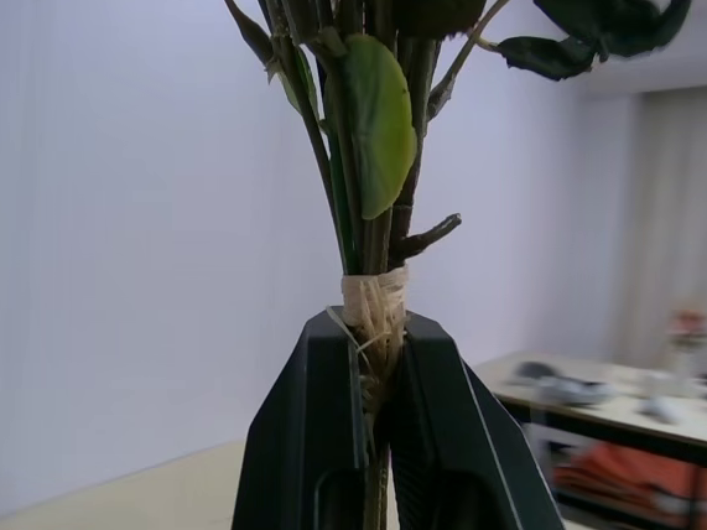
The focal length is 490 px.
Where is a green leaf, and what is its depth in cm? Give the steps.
Location: (379, 123)
Edge pixels: (371, 37), (392, 203)
Size in pixels = sqrt((392 - 371)**2 + (203 - 37)**2) = 167 px
Physical size ~ 2.5 cm
Distance from the camera = focal length * physical size / size in pixels = 490 * 2.5 / 167 = 7.3 cm
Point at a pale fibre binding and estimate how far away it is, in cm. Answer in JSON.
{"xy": [374, 307], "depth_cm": 7.8}
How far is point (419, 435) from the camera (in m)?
0.064
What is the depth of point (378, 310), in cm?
7.8
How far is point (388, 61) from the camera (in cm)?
7.4
